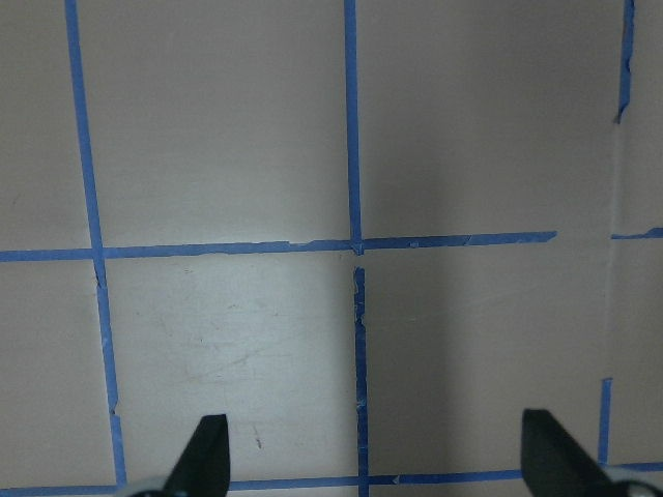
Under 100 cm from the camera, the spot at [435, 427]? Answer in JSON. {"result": true}
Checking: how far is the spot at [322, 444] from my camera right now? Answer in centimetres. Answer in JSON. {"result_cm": 47.7}
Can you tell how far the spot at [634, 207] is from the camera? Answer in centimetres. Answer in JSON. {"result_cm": 44.6}
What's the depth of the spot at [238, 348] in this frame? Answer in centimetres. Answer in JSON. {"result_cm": 46.0}
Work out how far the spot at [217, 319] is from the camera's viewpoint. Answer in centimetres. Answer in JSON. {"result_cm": 45.6}
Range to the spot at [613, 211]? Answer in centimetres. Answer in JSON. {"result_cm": 44.6}
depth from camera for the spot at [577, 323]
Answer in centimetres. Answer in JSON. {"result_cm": 46.2}
